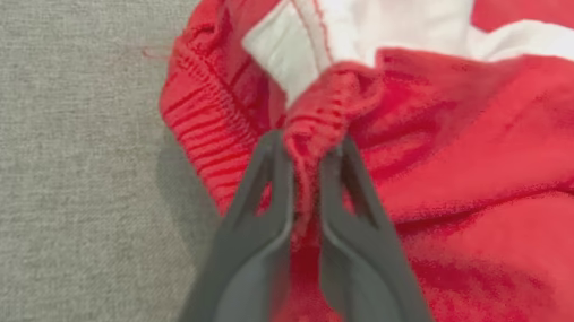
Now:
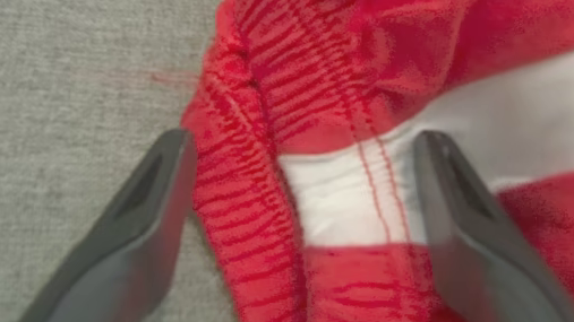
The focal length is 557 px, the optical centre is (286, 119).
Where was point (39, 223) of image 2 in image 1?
out of view
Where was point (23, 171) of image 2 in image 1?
out of view
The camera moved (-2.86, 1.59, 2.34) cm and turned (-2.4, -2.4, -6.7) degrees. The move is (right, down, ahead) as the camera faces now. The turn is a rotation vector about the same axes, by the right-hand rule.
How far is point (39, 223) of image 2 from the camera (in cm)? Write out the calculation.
Match in image 1: out of view, so can't triangulate
Depth by eye ≈ 9.7 cm
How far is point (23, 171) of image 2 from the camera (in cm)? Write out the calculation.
Match in image 1: out of view, so can't triangulate
Depth by eye ≈ 10.1 cm
